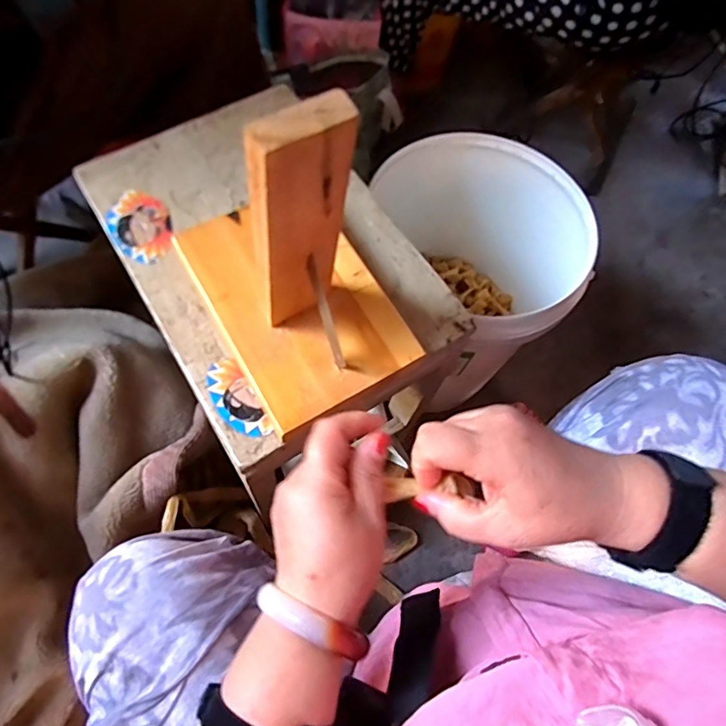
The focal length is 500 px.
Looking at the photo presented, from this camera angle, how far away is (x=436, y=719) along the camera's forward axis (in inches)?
9.77

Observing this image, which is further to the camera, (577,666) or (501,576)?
(501,576)

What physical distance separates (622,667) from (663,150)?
4.293ft

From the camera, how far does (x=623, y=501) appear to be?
0.286 metres

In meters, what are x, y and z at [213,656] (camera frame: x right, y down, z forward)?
(-0.102, 0.200, 0.327)

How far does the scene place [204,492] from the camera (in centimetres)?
71.8

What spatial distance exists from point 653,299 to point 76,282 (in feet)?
3.525

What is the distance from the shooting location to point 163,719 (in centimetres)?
30.8

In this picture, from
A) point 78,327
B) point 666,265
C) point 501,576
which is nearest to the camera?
point 501,576

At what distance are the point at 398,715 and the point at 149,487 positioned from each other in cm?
37.3

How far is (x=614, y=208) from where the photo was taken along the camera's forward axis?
1119mm

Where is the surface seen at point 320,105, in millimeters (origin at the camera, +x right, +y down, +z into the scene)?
(-23, -132, 262)

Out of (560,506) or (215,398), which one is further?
(215,398)

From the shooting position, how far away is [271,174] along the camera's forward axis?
0.263 metres

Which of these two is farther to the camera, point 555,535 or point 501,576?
point 501,576

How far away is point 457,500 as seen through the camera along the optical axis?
30.4 centimetres

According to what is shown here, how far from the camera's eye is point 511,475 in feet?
0.898

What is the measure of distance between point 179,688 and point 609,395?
1.392ft

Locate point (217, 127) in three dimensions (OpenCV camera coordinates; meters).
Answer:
(-0.158, -0.252, 0.538)

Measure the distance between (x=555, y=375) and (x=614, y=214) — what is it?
1.364 feet

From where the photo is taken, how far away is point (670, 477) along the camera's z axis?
0.292 meters

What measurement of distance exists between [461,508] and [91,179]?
466mm

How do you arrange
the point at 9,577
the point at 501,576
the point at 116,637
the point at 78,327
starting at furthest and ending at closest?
1. the point at 78,327
2. the point at 9,577
3. the point at 501,576
4. the point at 116,637
